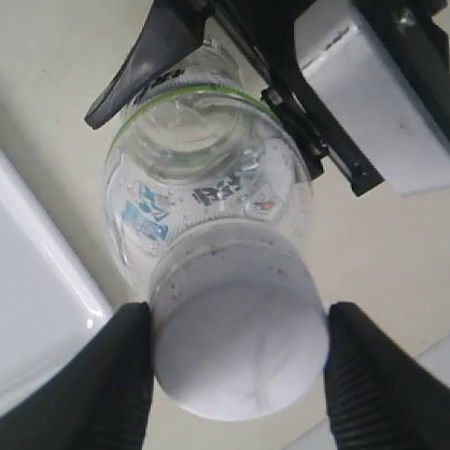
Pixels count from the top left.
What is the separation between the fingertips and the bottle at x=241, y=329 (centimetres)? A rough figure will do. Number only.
2

